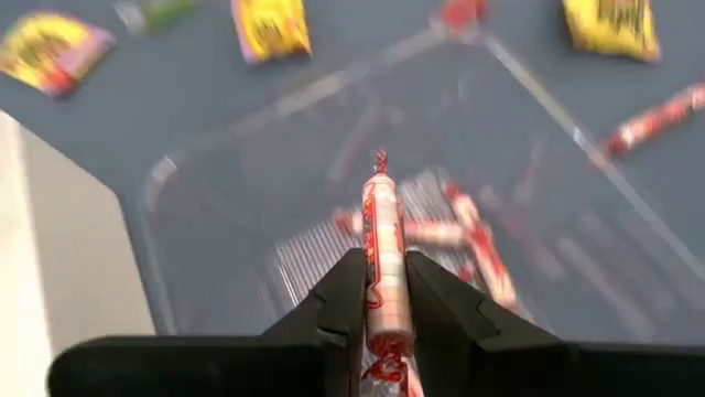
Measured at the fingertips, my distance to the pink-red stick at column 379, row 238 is 0.3 in.
